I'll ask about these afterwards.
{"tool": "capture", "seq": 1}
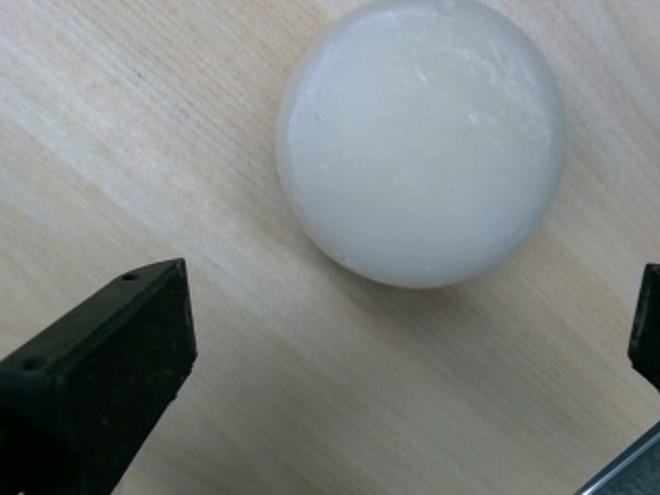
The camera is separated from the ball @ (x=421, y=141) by 3.7 in.
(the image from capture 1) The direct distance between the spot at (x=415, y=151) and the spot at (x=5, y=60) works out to 4.7 in.
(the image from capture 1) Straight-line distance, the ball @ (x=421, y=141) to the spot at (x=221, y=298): 3.3 in.
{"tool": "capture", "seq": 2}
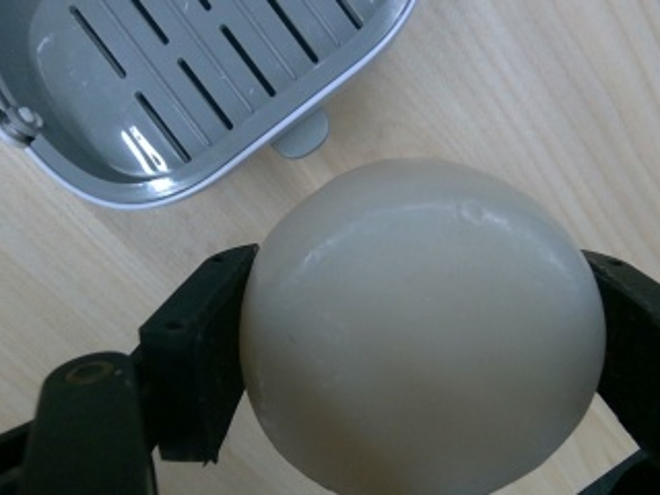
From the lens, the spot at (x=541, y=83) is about 7.1 in away.
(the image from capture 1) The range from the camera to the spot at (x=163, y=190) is 5.5 in.
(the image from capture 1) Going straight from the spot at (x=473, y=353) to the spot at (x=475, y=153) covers 3.0 in.
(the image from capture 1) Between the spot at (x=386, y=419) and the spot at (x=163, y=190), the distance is 4.1 in.
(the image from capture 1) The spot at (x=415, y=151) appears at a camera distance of 3.7 in.
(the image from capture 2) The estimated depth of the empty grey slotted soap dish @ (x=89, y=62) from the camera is 6.3 in.
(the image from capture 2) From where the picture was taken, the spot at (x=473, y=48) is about 6.9 in away.
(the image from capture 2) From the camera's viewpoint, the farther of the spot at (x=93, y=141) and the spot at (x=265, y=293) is the spot at (x=93, y=141).
